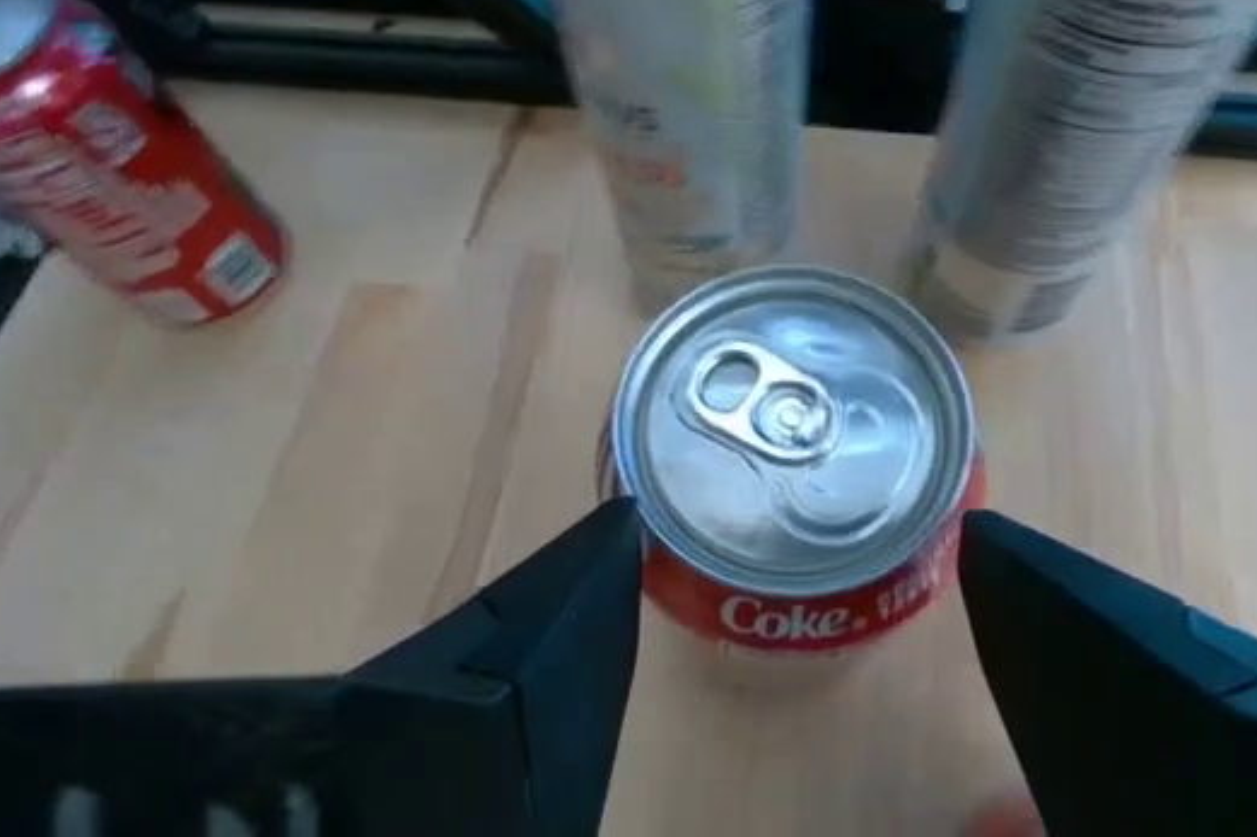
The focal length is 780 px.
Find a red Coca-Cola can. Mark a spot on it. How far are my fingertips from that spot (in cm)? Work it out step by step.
Where the fingertips would meet: at (820, 533), depth ≈ 10.9 cm
Red Coca-Cola can: at (88, 153), depth ≈ 24.3 cm
Forward = object depth - fingertip depth = 24.3 - 10.9 = 13.4 cm
Right of the fingertips ≈ -21.7 cm
Down from the fingertips ≈ -9.6 cm
Straight-line distance = √(forward² + right² + down²) = √(13.4² + (-21.7)² + (-9.6)²) = 27.3 cm
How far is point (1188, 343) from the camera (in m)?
0.308
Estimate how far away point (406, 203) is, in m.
0.349
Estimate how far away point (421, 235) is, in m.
0.341
